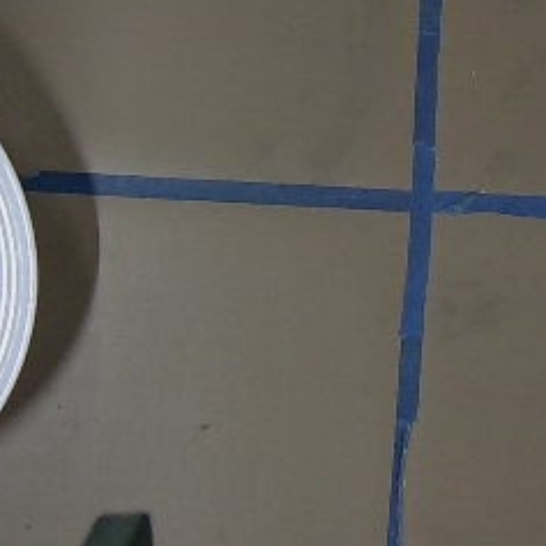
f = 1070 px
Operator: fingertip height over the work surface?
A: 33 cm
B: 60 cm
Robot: A
